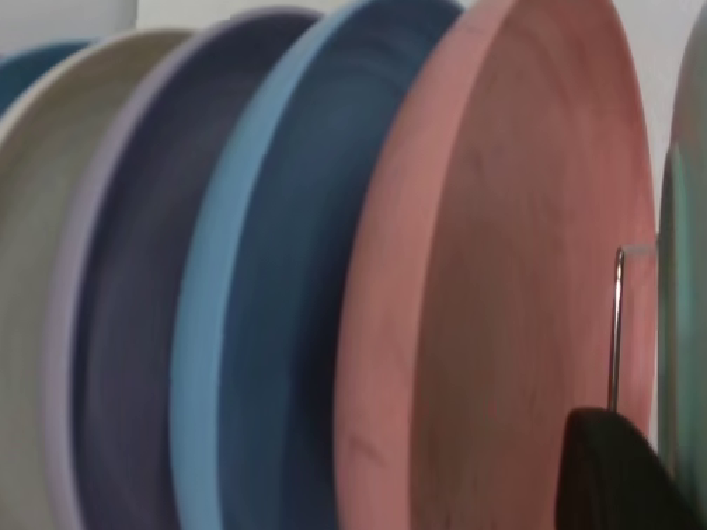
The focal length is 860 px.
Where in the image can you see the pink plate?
(502, 309)

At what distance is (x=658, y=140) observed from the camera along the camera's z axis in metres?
0.327

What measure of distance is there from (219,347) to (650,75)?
0.746 ft

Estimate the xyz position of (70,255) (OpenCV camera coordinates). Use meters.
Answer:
(-0.062, -0.002, 0.189)

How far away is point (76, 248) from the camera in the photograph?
0.619 feet

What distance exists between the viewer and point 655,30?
33.1 cm

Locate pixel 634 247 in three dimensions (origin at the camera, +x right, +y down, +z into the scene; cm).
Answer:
(9.5, -0.6, 29.5)

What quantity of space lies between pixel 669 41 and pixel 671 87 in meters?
0.018

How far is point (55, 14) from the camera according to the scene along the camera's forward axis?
471 millimetres

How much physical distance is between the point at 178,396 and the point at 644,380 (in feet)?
0.616

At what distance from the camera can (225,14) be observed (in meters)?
0.433

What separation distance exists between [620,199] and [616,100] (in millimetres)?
39

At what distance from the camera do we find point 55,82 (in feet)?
0.750

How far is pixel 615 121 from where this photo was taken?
26.7 centimetres

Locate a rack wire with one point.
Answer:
[616, 330]

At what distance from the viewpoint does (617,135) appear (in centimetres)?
27.1
